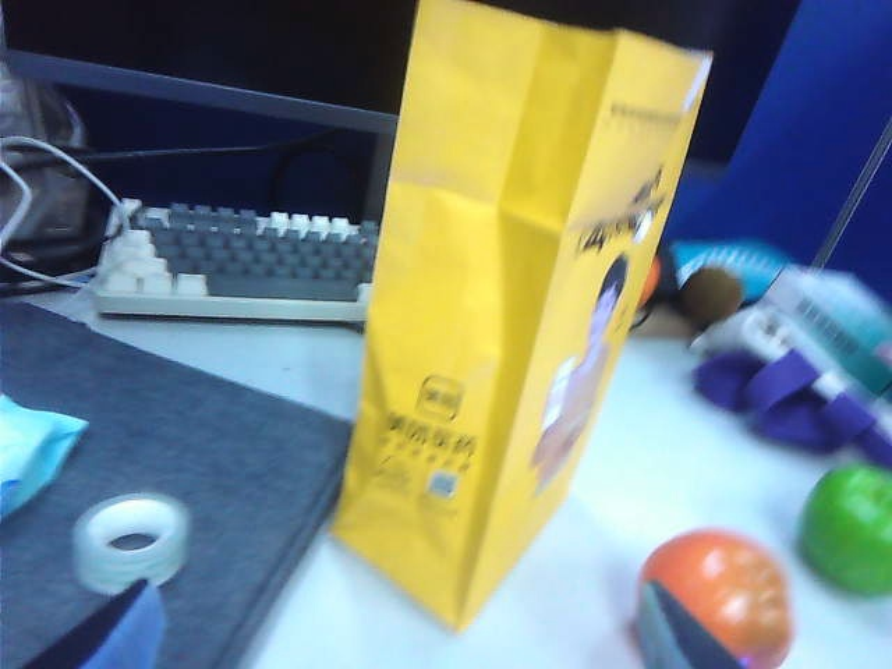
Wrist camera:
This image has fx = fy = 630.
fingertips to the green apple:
16.3 in
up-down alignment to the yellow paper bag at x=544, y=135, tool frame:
up by 1.2 in
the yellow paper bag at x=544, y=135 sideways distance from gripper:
right by 1.6 in
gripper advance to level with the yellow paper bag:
7.0 in
